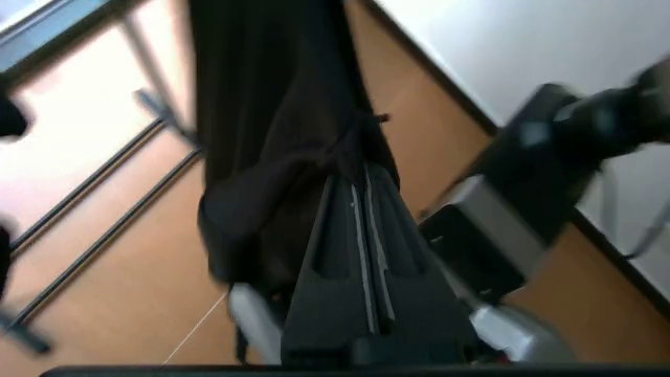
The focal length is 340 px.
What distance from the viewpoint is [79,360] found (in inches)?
41.43

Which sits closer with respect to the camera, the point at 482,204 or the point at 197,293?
the point at 482,204

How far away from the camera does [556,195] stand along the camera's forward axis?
46.2 cm

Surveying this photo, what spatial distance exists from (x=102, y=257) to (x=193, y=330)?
391 millimetres

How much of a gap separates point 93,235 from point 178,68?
2.177ft

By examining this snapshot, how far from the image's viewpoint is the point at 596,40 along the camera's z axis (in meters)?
1.00

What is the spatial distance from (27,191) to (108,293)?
1.375 feet

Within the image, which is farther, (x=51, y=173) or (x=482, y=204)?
(x=51, y=173)

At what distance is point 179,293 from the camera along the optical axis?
1185mm

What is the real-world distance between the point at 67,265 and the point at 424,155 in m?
1.37

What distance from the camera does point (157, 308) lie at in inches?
45.65

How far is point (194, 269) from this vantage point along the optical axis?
3.967ft

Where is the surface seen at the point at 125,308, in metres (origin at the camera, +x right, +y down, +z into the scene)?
(-0.694, 0.404, 1.133)

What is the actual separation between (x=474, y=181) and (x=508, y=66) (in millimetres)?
1037

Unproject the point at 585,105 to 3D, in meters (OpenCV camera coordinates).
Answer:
(0.318, -0.103, 0.430)

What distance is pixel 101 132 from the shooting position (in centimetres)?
118.7

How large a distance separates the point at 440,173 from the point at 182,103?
1069 millimetres

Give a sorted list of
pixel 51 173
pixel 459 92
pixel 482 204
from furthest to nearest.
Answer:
1. pixel 459 92
2. pixel 51 173
3. pixel 482 204

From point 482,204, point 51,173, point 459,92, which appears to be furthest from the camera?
point 459,92

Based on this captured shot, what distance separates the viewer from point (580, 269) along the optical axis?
5.120 ft

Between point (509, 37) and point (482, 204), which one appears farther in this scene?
point (509, 37)

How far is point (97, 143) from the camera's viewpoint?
1178mm

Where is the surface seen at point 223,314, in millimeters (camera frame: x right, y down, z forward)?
(-385, 448, 1200)
